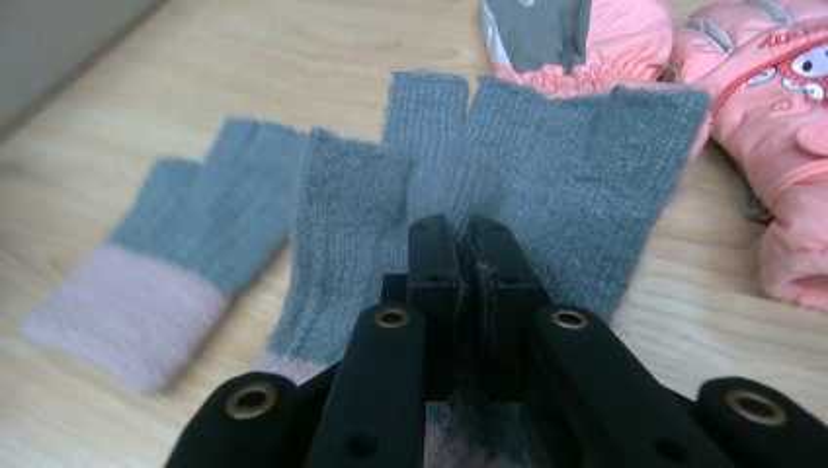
Query: Okay, and how long is the knitted glove at pixel (129,314)?
Result: 150 mm
